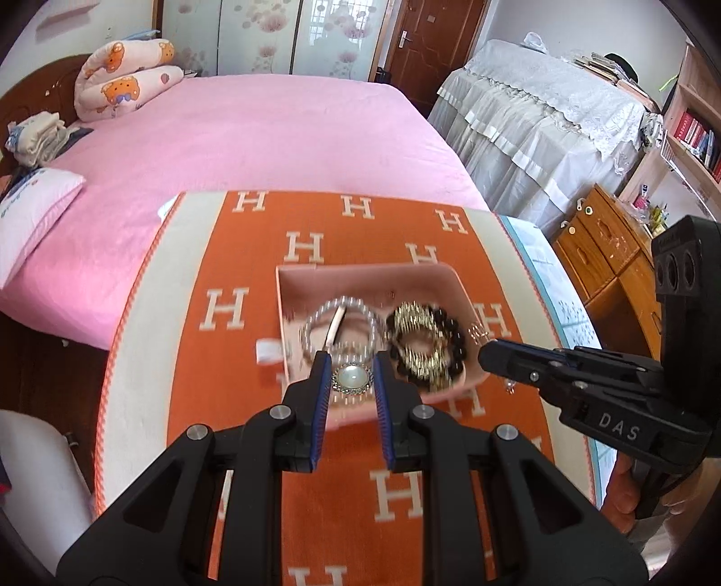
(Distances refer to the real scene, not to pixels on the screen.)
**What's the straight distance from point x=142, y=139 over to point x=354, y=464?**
It's about 1112 millimeters.

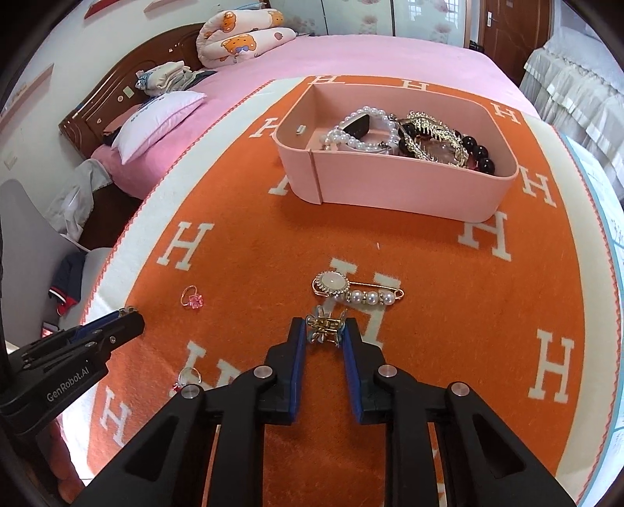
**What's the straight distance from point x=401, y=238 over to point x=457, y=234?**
It's about 41 millimeters.

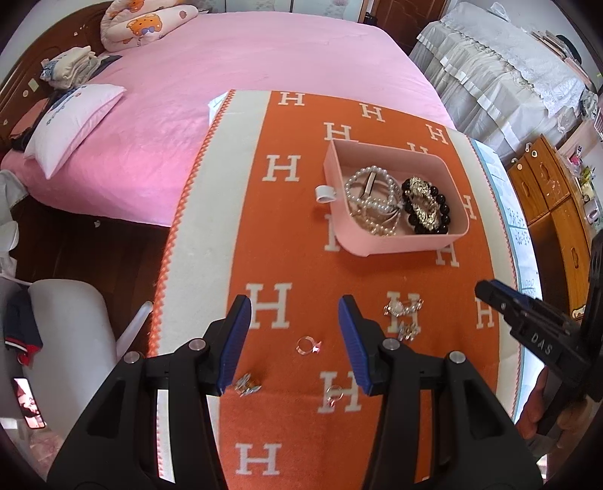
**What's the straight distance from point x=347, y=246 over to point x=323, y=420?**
It's about 185 millimeters.

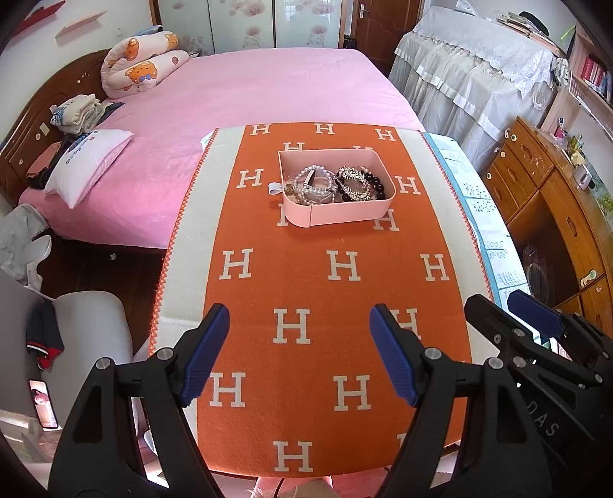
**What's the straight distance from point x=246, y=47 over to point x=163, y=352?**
It's about 2857 millimeters.

